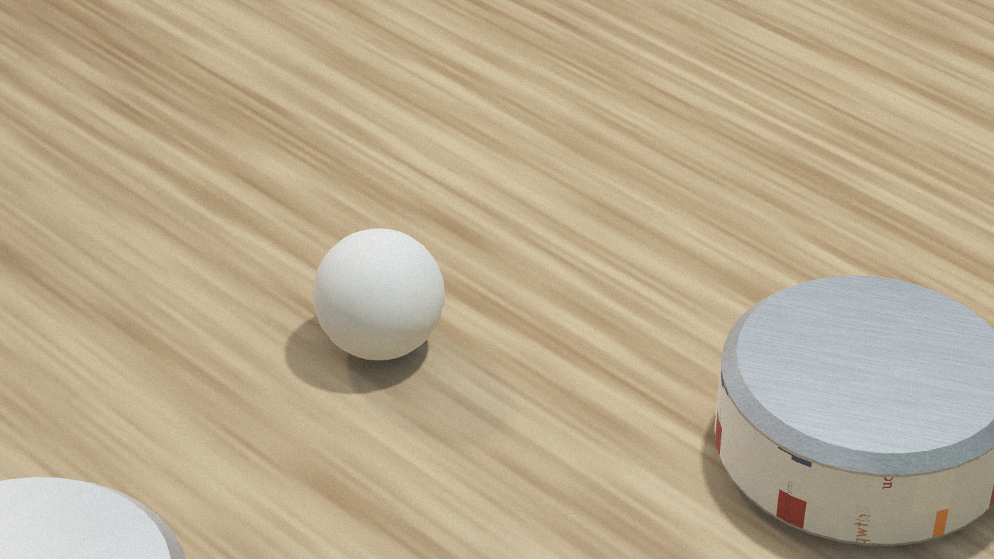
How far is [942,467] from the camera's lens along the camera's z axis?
58.4 cm

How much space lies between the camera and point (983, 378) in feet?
1.992

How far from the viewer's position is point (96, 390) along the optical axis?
0.654 meters

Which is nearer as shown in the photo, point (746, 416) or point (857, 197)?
point (746, 416)

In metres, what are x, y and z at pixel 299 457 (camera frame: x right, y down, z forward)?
(-0.057, 0.052, 0.631)

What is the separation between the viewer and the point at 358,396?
65.2cm

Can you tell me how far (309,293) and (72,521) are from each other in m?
0.151

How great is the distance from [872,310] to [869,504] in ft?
0.219

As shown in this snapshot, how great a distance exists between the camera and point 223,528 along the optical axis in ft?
1.996

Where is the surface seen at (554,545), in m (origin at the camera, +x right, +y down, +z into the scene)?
(0.016, 0.074, 0.604)

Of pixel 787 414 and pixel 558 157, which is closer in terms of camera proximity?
pixel 787 414

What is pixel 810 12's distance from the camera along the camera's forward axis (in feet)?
2.712

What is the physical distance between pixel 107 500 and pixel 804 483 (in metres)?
0.187

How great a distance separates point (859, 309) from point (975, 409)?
0.050 meters

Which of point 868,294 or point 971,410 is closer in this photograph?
point 971,410

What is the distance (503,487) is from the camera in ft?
2.040

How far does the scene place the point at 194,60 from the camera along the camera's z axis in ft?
2.615
